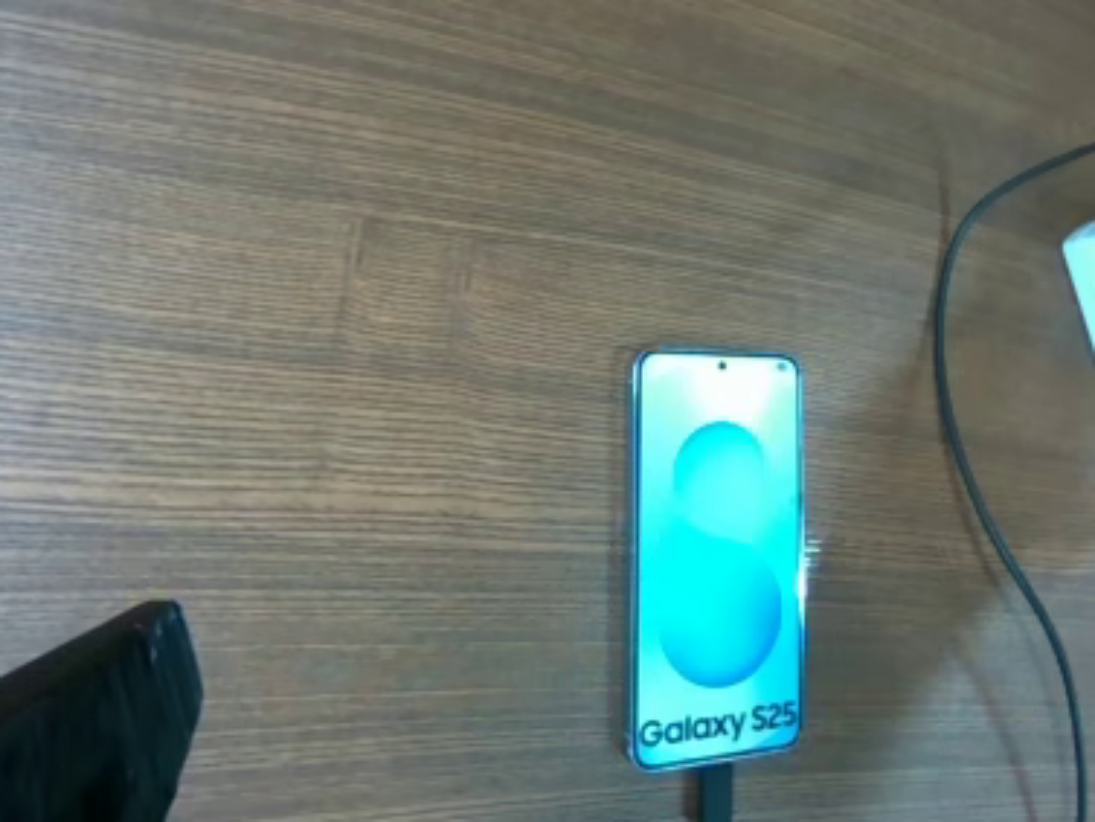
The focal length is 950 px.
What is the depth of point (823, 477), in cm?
37.8
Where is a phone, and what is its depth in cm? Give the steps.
Location: (721, 579)
Edge pixels: (715, 352), (715, 759)
Span in the image = 759 − 352 = 407 px
Physical span ≈ 14.5 cm
Distance from the camera = focal length × physical span / span in the image = 950 × 14.5 / 407 = 33.8 cm
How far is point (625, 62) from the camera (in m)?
0.358
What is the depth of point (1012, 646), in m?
0.413
